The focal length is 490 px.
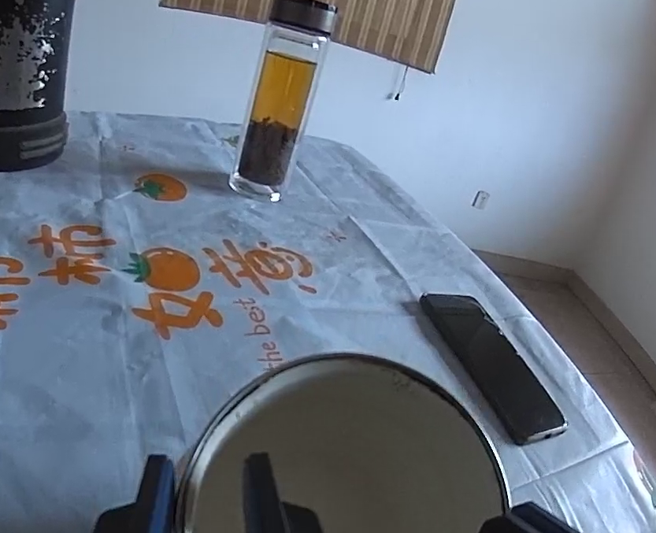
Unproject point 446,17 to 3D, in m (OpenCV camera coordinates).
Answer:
(0.578, -1.097, 1.890)

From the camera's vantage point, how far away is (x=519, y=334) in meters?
0.45

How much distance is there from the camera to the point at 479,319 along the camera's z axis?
42.9 cm

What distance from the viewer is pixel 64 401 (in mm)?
210

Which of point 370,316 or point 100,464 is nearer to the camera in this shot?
point 100,464

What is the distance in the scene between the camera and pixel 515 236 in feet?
9.20

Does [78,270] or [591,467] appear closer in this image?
[78,270]

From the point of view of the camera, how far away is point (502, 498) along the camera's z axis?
13.9 cm

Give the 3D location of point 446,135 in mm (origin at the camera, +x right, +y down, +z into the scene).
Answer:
(593, -639, 2233)

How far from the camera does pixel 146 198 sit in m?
0.43

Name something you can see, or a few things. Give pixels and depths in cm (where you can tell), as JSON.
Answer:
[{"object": "black phone", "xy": [492, 368], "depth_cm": 36.9}, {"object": "white enamel bowl", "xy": [350, 486], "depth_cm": 15.5}, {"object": "glass tea bottle", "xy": [276, 101]}, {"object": "black thermos", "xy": [20, 22], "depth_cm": 33.3}]

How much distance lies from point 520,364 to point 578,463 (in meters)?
0.10

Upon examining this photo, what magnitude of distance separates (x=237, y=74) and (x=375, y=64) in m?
0.58

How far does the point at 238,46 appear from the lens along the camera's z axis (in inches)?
65.74

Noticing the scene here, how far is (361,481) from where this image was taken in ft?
0.51

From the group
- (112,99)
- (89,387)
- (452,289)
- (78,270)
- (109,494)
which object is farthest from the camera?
(112,99)

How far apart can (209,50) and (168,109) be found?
0.28m

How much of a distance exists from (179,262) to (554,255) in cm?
320.0
